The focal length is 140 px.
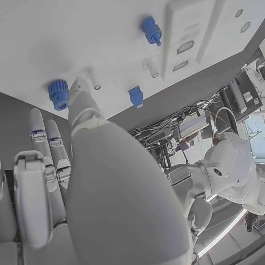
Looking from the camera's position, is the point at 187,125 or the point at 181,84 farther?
the point at 187,125

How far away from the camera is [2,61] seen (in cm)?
6.4

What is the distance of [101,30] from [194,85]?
31.9 cm

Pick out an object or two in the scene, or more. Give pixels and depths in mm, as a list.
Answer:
- small blue peg (59, 92): 117 mm

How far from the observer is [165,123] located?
591 mm

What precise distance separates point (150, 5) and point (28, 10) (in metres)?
0.092

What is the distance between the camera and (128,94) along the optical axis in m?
0.227

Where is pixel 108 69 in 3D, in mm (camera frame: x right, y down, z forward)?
(-25, -58, 147)

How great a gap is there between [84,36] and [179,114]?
56.6 cm

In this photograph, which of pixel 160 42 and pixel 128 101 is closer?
pixel 160 42

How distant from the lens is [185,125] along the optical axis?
0.879 meters

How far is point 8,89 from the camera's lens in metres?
0.088

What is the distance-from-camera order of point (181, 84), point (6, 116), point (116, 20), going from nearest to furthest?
point (116, 20), point (6, 116), point (181, 84)

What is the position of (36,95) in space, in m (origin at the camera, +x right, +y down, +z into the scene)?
(-0.101, -0.034, 0.118)

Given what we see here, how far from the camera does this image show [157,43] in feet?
0.363

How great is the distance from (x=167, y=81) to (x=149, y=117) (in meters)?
0.217

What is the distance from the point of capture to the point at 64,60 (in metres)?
0.103

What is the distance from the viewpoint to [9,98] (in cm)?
9.8
